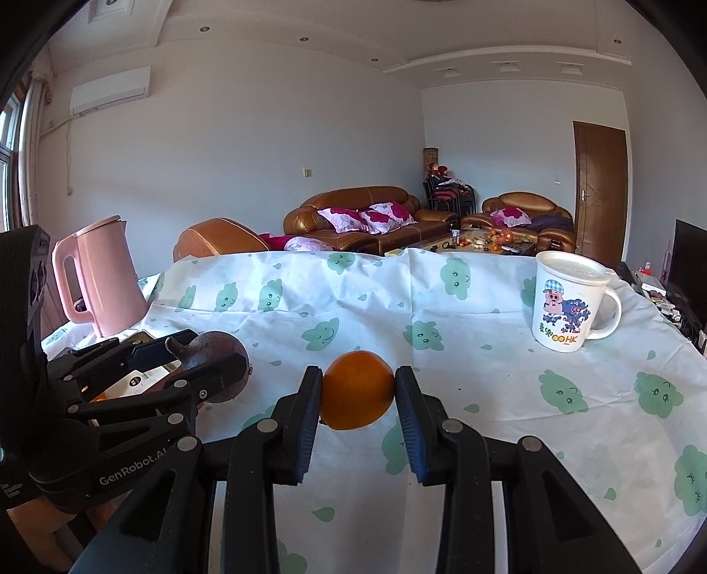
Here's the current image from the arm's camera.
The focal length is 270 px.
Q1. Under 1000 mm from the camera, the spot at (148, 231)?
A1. No

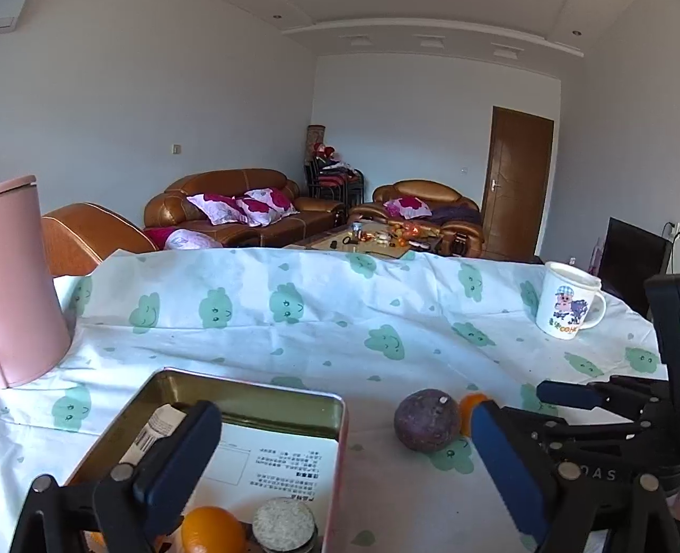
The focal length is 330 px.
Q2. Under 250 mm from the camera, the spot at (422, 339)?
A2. No

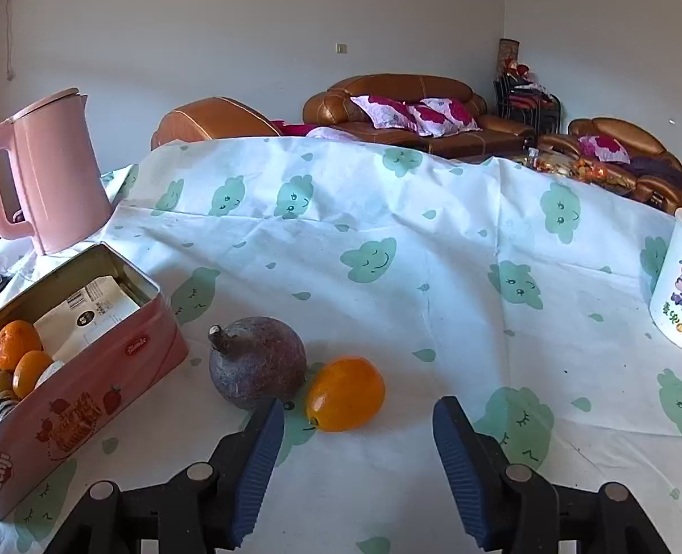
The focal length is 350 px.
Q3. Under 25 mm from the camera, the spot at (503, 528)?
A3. No

